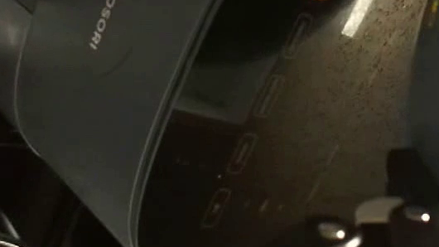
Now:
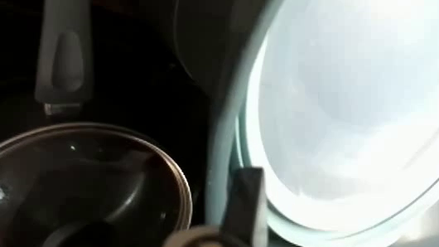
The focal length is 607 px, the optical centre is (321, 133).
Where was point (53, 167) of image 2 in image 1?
out of view
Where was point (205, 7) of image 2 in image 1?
[54, 88]
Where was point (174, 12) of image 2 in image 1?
[13, 89]
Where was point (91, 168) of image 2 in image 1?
out of view
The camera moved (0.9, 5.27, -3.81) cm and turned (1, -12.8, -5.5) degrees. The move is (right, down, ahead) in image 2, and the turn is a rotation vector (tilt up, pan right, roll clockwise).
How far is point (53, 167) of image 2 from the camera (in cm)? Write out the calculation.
Same point in image 1: out of view, so can't triangulate
Depth ≈ 48.1 cm
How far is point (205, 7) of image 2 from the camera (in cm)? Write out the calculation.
Same point in image 1: (54, 88)
Lens distortion: small
Without the rotation = (54, 88) rotated by (-1, 12.8, 5.5) degrees = (208, 84)
Shift in y = 84 - 7 = 77 px
Pixels from centre = 84 - 133 = -49 px
Depth = (focal length * move down - pixels from centre * move ahead) / shift = (607 * 5.27 - (-49) * (-3.81)) / 77 = (3198.89 - 186.69) / 77 = 3012.2 / 77 = 39.1 cm
